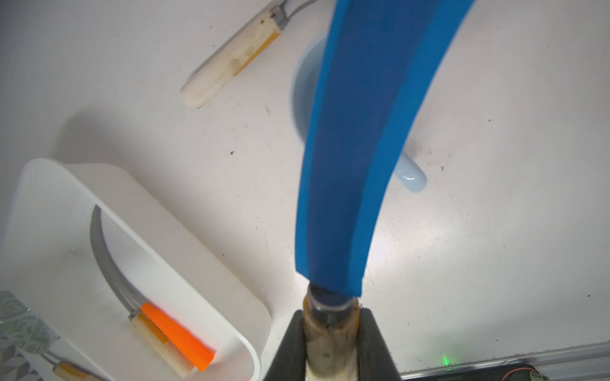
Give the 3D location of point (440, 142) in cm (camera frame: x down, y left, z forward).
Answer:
(-5.2, -12.7, 21.7)

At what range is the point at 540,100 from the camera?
192mm

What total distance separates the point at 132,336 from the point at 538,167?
0.593 meters

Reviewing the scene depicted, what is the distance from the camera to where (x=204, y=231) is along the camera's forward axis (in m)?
0.294

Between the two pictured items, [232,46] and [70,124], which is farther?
[70,124]

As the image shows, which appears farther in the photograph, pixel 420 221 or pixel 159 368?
pixel 159 368

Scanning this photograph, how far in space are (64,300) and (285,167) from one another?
0.419 m

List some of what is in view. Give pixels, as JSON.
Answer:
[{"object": "blue-bladed sickle", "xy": [356, 148]}]

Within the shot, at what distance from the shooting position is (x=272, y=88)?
22.8cm

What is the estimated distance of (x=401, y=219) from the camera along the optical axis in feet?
0.785

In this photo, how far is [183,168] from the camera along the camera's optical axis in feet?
0.900

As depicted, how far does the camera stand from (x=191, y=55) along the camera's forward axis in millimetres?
229

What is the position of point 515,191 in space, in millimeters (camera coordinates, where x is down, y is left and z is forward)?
(-5, -197, 210)

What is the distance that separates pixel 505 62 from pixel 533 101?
1.63 inches

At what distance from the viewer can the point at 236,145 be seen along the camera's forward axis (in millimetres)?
253

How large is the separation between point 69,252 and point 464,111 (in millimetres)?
590

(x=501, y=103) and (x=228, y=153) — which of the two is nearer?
(x=501, y=103)

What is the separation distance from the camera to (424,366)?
28.9cm
